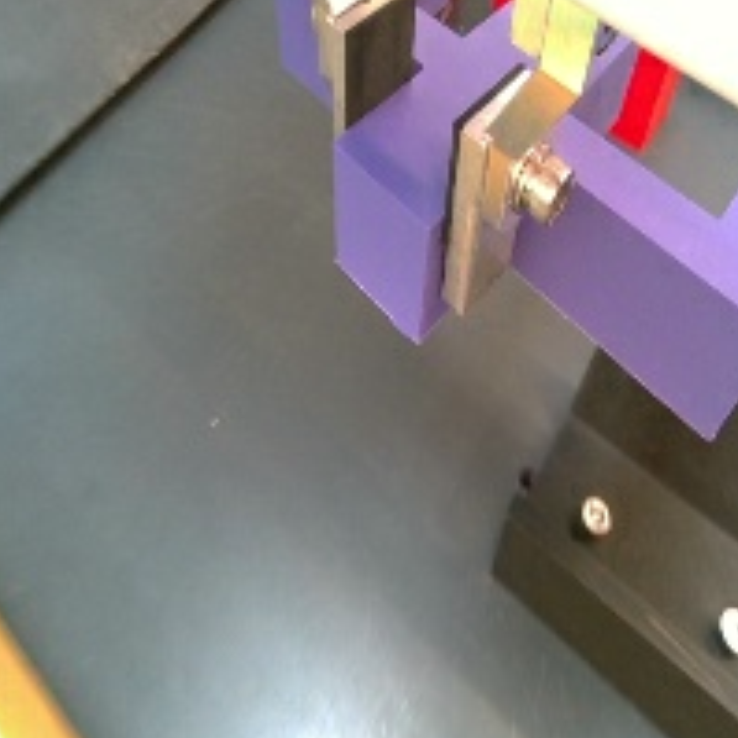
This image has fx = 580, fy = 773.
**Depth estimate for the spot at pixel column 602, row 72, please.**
17.3cm

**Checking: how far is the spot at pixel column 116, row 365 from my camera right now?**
26.1cm

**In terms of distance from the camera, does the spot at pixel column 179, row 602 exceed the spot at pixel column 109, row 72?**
nope

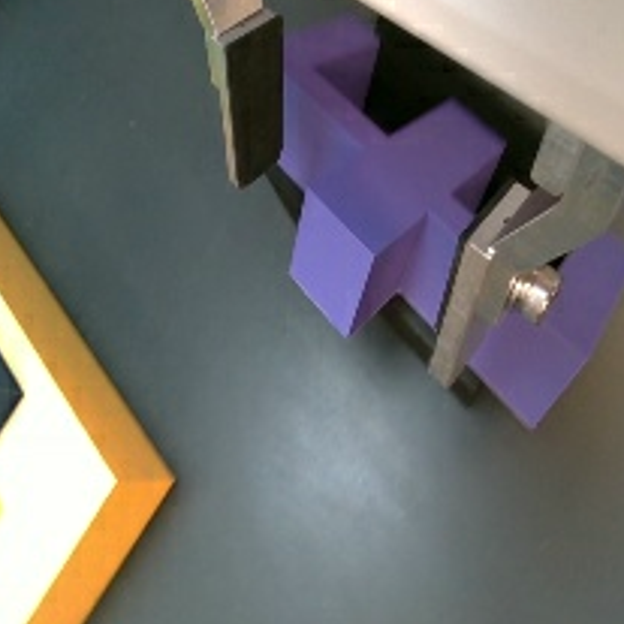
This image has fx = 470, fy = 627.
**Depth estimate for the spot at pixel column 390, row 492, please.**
22.3cm

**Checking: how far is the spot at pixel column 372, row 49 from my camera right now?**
23.4cm

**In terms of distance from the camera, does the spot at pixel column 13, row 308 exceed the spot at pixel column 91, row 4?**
nope

